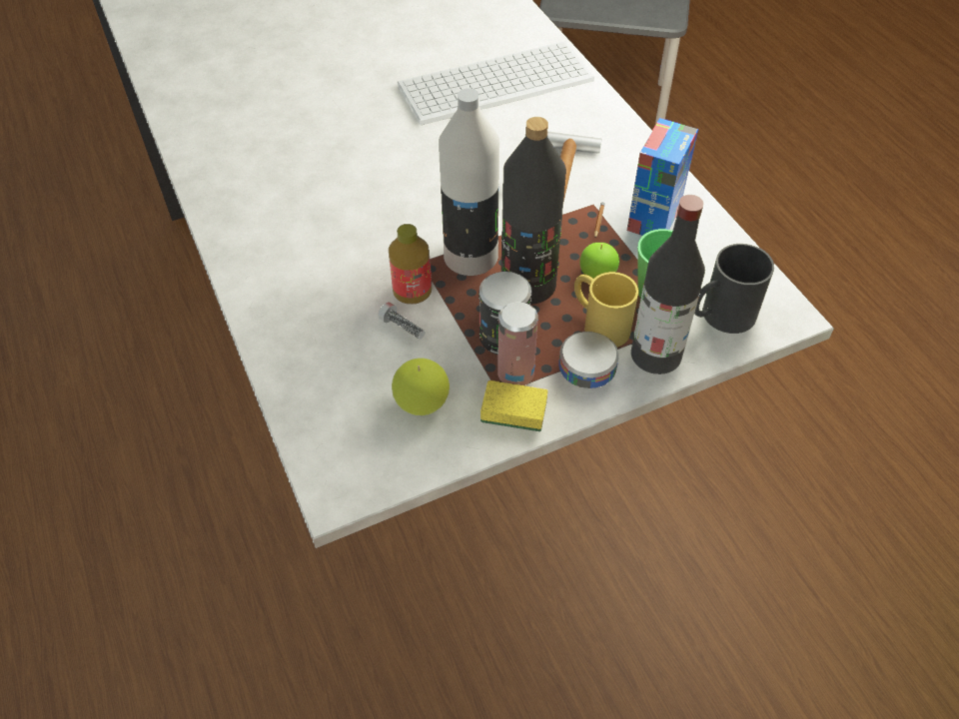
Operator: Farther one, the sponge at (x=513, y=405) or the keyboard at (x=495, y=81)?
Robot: The keyboard.
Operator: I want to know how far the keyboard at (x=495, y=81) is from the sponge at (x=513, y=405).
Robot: Approx. 0.77 m.
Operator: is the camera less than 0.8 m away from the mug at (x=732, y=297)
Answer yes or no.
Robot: No.
